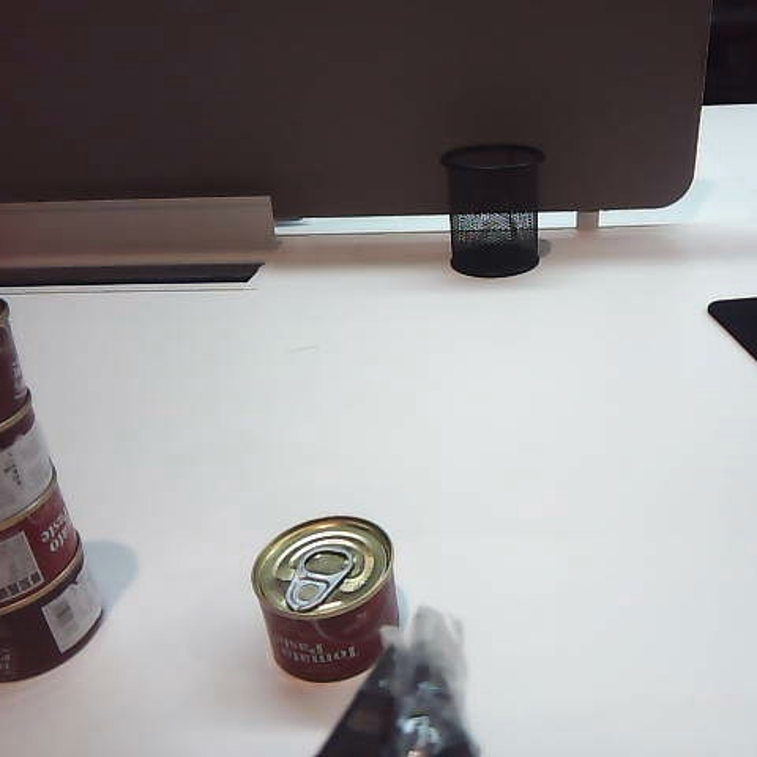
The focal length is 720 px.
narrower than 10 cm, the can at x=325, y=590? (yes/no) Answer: yes
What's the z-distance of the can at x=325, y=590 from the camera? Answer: 27.0 cm
